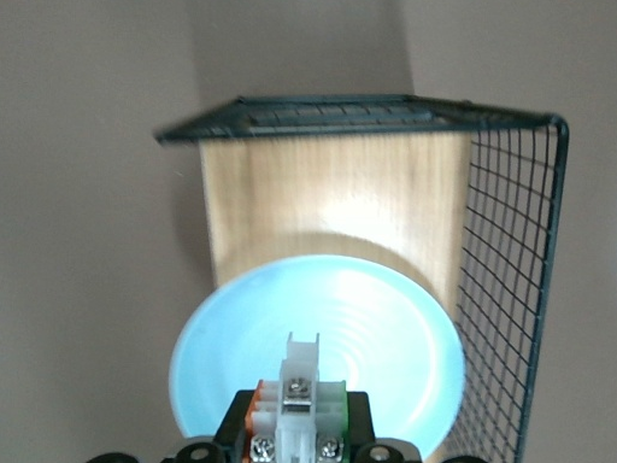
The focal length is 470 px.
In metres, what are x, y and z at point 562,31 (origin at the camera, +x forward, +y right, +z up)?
(0.401, 0.219, 0.172)

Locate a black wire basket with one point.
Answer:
(507, 265)

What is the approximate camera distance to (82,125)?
415 mm

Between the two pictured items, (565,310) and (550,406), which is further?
(550,406)

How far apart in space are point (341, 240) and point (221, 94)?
0.657 feet

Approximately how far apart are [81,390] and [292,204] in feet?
1.193

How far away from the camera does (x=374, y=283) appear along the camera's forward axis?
282 millimetres

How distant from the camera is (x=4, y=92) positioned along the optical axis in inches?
15.99

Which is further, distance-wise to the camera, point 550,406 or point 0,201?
point 550,406

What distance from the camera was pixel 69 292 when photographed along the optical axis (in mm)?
459

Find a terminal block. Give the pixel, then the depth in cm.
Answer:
(300, 435), 12.7 cm

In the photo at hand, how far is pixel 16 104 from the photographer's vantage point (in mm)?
409

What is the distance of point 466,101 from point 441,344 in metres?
0.232

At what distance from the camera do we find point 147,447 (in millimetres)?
515

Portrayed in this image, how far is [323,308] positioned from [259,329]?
4.3 cm

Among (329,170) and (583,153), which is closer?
(329,170)

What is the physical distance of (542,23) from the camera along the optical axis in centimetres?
39.9

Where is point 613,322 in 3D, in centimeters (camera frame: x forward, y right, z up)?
(48.6, 33.3, -9.9)

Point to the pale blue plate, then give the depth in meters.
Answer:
[328,320], 0.291 meters

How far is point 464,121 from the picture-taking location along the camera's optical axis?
203 mm
